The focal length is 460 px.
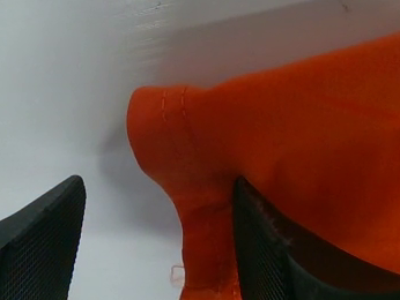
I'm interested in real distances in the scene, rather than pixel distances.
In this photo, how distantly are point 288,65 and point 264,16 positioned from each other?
15 mm

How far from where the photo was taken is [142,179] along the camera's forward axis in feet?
0.532

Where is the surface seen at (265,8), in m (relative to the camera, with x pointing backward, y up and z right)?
(-0.125, 0.039, 0.018)

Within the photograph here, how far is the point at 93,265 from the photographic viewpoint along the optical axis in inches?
7.49

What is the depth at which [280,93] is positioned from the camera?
0.125m

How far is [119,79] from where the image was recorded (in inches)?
5.65

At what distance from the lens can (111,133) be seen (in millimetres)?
155

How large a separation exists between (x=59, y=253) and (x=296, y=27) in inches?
3.50

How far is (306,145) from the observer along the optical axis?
0.130 m

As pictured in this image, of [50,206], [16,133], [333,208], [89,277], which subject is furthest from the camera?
[89,277]

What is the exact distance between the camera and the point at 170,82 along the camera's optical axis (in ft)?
0.463

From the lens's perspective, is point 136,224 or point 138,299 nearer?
point 136,224

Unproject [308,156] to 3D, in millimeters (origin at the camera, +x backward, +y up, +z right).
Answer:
(-132, -2, 31)

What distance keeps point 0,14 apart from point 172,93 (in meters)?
0.061

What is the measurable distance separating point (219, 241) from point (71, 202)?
0.049 meters

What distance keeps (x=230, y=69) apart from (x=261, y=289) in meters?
0.064

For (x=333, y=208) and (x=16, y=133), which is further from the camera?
(x=16, y=133)

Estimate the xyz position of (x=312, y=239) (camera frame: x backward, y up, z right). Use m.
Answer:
(-0.097, -0.019, 0.023)

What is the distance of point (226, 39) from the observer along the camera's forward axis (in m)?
0.131

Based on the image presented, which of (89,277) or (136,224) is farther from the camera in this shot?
(89,277)

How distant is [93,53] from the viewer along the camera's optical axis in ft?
0.461

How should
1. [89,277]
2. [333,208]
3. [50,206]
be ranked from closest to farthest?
[50,206] < [333,208] < [89,277]

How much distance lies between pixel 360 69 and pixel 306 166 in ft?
0.102
